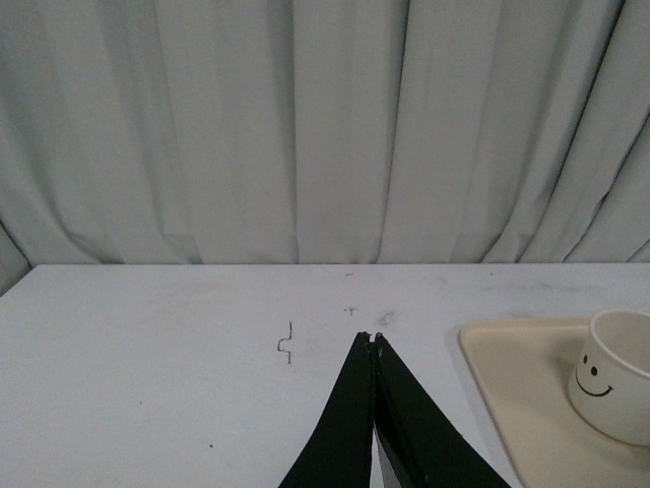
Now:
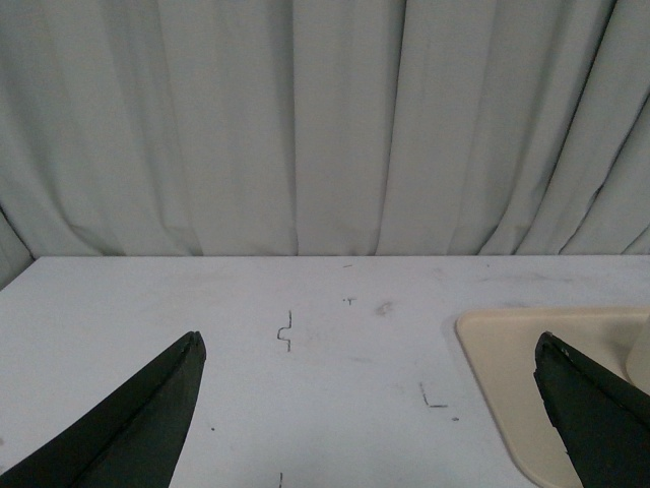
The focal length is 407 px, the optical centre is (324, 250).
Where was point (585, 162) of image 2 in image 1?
[590, 169]
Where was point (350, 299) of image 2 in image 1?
[352, 309]
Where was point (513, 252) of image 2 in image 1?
[517, 260]
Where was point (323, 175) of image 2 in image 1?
[324, 183]
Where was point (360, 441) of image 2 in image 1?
hidden
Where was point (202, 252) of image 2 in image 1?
[201, 260]
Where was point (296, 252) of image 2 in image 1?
[296, 260]
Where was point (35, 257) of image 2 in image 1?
[32, 265]
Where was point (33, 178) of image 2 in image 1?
[29, 186]
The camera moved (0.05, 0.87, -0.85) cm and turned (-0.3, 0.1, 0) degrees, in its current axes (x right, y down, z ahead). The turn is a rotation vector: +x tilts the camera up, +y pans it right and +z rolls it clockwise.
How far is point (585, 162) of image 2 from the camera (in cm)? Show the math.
Same point in image 1: (590, 169)
Lens distortion: small
Without the rotation = (590, 169) rotated by (0.3, -0.1, 0) degrees = (589, 167)
Shift in y = 167 - 162 = 5 px, too small to triangulate
Estimated depth ≈ 51.9 cm
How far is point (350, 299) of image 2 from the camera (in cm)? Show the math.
Same point in image 1: (352, 309)
Lens distortion: small
Without the rotation = (352, 309) rotated by (0.3, -0.1, 0) degrees = (351, 307)
Shift in y = 307 - 299 = 8 px, too small to triangulate
Estimated depth ≈ 53.2 cm
